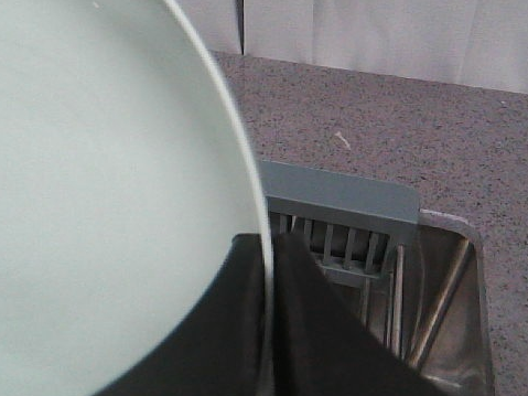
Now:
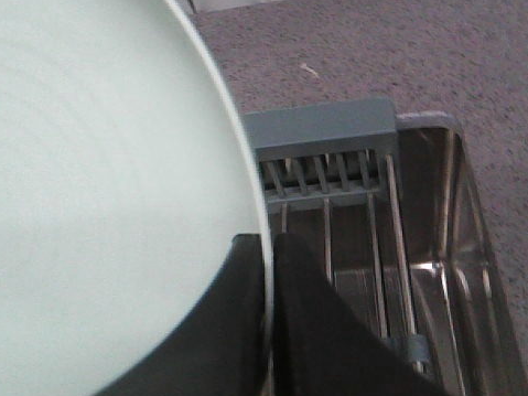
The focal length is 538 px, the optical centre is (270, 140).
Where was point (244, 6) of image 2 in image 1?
[289, 61]
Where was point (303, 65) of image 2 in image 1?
[338, 133]
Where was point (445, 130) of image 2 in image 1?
[462, 238]
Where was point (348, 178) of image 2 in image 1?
[352, 256]
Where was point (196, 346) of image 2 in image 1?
on the gripper
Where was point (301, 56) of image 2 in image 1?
[337, 125]
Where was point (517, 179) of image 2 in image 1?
[527, 307]
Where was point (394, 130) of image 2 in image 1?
[414, 222]
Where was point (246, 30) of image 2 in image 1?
[287, 84]
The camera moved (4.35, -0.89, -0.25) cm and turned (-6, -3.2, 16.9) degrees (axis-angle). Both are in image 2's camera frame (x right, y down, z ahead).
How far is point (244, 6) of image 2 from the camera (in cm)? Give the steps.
In image 1: (289, 61)
Lens distortion: small
With the camera's turn undone = (289, 61) rotated by (6, 3.2, -16.9) degrees = (287, -4)
Parallax in x = 287 - 244 = 43 px
Pixels from centre = 287 - 270 = 17 px
Depth = (focal length * move right - pixels from centre * move ahead) / parallax = (538 * 4.35 - 17 * (-0.25)) / 43 = (2340.3 - (-4.25)) / 43 = 2344.55 / 43 = 54.5 cm
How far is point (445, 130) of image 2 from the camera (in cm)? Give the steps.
In image 1: (462, 238)
Lens distortion: small
With the camera's turn undone = (462, 238) rotated by (6, 3.2, -16.9) degrees = (507, 118)
Parallax in x = 507 - 445 = 62 px
Pixels from centre = 507 - 270 = 237 px
Depth = (focal length * move right - pixels from centre * move ahead) / parallax = (538 * 4.35 - 237 * (-0.25)) / 62 = (2340.3 - (-59.25)) / 62 = 2399.55 / 62 = 38.7 cm
